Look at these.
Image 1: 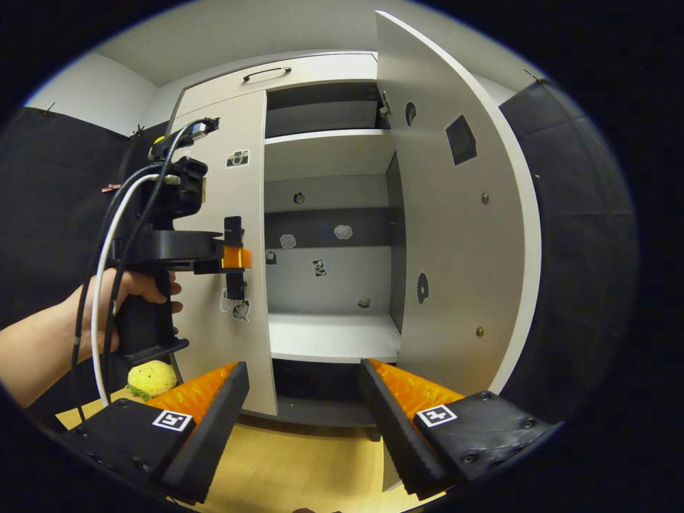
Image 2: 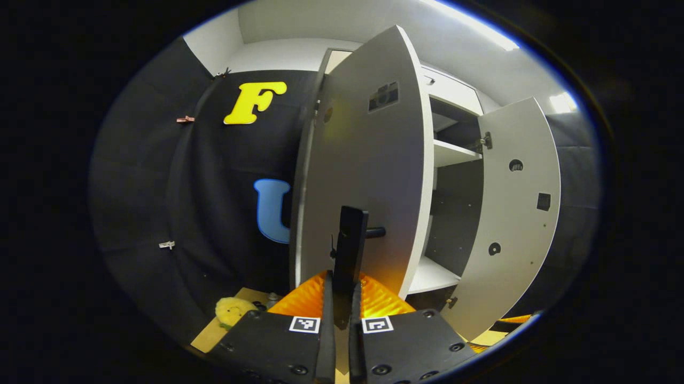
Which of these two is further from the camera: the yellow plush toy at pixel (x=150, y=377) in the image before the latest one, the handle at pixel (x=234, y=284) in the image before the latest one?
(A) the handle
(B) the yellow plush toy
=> (B)
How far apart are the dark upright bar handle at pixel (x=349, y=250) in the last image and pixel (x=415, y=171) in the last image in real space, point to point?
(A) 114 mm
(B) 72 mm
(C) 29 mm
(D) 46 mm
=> (B)
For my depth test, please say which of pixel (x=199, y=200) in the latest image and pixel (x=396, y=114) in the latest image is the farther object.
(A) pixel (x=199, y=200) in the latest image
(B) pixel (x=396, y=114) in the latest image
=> (A)
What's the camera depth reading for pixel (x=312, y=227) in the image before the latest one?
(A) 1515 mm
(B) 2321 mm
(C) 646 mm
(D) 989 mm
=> (C)
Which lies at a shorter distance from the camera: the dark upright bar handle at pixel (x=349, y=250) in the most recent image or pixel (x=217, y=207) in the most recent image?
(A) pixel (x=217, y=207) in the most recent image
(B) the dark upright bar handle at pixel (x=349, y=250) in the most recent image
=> (B)
